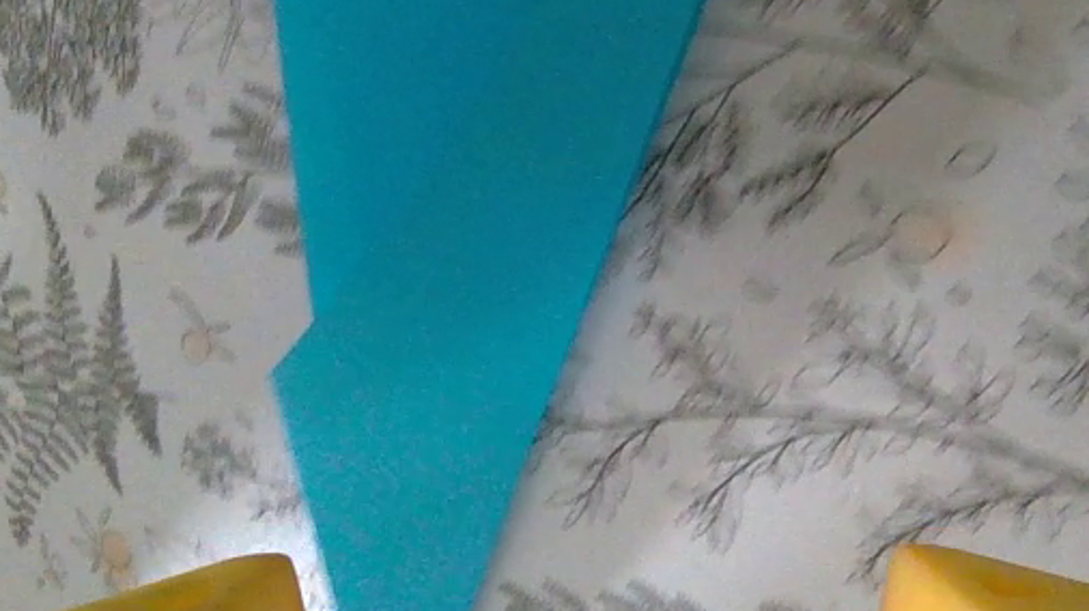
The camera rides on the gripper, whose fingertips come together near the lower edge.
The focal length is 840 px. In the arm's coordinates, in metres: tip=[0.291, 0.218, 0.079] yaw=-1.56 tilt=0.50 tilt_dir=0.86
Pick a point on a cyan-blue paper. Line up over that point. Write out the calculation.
Cyan-blue paper: pixel (483, 63)
Going straight down, the gripper lands at: (724, 426)
Offset right in the picture: about -0.042 m
Offset up in the picture: about 0.066 m
Picture right, in the arm's axes = (cos(yaw), sin(yaw)) = (cos(-1.56), sin(-1.56)) = (0.011, -1.000)
Picture up, in the arm's axes = (-sin(yaw), cos(yaw)) = (1.000, 0.011)
Move = offset right * picture right + offset up * picture up = -0.042 * (0.011, -1.000) + 0.066 * (1.000, 0.011) = (0.066, 0.043) m
New position = tip + move = (0.291, 0.218) + (0.066, 0.043) = (0.357, 0.261) m
Distance to move = sqrt(0.066^2 + 0.043^2) = 0.079 m
Lined up to begin with (within 0.02 m)? 0.079 >= 0.02, so no
